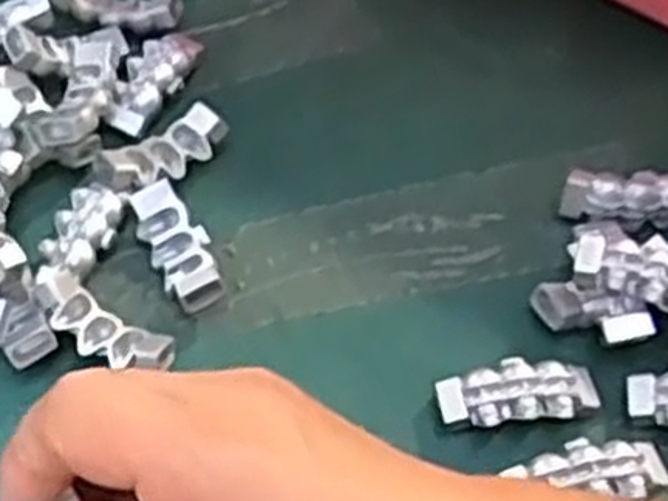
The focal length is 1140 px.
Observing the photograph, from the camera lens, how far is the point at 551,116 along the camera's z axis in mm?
436

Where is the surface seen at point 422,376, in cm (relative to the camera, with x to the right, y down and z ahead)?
(2.8, 4.1, 37.0)

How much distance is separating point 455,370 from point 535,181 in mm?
84

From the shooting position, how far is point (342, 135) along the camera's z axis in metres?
0.416

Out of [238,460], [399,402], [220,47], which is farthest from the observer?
[220,47]

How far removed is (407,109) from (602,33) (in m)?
0.088

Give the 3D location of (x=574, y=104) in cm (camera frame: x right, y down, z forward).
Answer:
(8.6, -5.2, 44.1)

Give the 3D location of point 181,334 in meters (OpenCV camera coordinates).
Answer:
(-0.050, 0.027, 0.368)

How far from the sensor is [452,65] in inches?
17.30

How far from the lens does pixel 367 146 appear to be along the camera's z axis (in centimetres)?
41.4

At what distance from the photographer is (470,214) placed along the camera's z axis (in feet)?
1.343

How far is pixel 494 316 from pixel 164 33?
6.29 inches

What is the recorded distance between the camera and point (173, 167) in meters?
0.393

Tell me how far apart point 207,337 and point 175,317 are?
0.045ft

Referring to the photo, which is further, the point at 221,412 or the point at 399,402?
the point at 399,402

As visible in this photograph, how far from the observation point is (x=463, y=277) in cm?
39.7

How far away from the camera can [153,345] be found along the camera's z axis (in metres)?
0.352

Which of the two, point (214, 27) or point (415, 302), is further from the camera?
point (214, 27)

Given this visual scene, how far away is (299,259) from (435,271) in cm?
4.6

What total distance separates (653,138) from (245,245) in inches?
6.21

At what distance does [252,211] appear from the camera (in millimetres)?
396

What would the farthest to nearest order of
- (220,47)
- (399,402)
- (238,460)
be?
1. (220,47)
2. (399,402)
3. (238,460)
